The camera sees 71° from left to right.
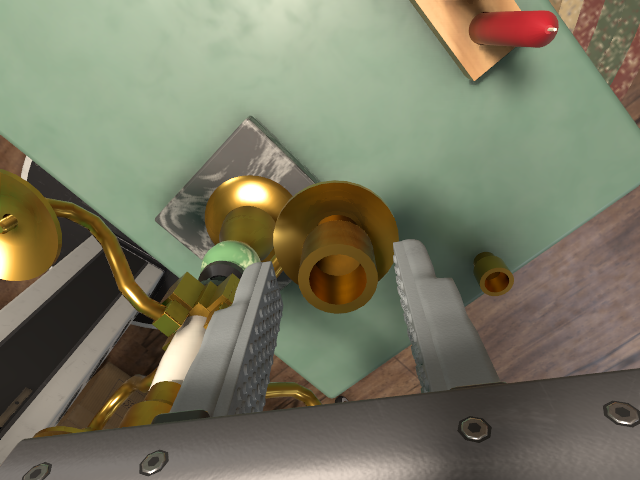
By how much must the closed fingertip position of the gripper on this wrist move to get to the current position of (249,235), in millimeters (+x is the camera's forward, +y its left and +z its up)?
(179, 60, 16)

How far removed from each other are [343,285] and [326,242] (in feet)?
0.089

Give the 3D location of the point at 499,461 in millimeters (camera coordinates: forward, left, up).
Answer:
(61, -24, -30)

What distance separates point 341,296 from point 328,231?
26mm

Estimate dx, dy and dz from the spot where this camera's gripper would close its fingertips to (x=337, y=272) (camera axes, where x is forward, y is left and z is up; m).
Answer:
(0.022, -0.001, -0.001)

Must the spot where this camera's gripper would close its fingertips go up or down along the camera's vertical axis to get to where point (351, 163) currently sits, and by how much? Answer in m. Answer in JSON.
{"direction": "up", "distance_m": 0.079}

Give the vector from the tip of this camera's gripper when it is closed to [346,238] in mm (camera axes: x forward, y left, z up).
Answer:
(-3, -4, 13)

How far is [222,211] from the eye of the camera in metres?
0.386

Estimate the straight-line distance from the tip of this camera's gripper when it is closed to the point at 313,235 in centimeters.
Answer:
1.8

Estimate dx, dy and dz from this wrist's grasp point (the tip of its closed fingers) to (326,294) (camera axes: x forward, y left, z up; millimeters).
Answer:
(7, 3, -8)

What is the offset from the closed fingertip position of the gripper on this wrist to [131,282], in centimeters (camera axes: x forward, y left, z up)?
(6.8, 10.4, -0.9)

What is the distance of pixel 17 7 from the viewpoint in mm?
351

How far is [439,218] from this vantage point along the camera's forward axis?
40.8cm

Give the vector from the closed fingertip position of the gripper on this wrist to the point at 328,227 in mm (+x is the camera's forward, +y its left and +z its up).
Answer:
(7, 3, 18)

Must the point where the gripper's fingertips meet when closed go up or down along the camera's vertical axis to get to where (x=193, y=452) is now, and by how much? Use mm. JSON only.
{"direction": "down", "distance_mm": 22}

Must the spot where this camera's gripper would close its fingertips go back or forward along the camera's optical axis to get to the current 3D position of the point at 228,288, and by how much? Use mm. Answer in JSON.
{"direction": "forward", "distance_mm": 88}

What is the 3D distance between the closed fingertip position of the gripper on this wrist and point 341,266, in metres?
0.021

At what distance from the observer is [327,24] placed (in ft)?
1.131

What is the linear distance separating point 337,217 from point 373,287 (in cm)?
4.0

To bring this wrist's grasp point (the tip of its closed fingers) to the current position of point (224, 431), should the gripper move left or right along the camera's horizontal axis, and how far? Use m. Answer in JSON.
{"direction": "left", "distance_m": 0.022}
